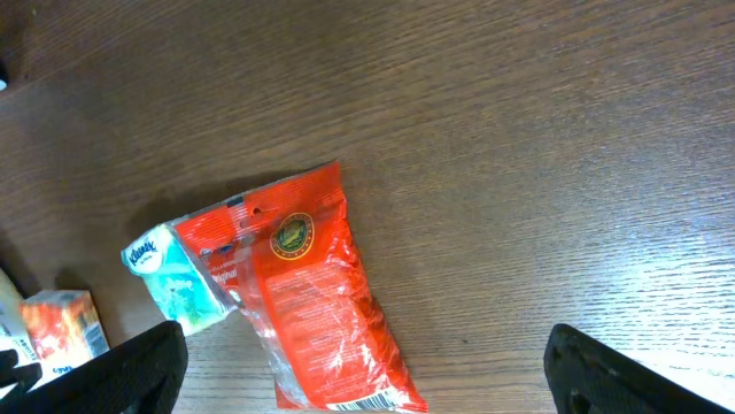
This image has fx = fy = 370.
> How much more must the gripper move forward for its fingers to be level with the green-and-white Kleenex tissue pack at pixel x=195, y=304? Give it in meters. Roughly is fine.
0.12 m.
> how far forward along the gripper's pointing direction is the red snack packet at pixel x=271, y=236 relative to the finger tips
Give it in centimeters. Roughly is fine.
12 cm.
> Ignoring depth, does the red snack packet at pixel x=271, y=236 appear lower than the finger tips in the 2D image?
No.
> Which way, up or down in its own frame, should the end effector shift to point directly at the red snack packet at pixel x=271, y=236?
Down.
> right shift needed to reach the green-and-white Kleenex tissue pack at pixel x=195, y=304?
No.
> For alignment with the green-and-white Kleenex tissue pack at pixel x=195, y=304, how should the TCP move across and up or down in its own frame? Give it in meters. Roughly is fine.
Left by 0.11 m / down by 0.09 m.
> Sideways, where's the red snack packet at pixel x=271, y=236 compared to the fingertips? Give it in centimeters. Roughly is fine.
Left by 5 cm.
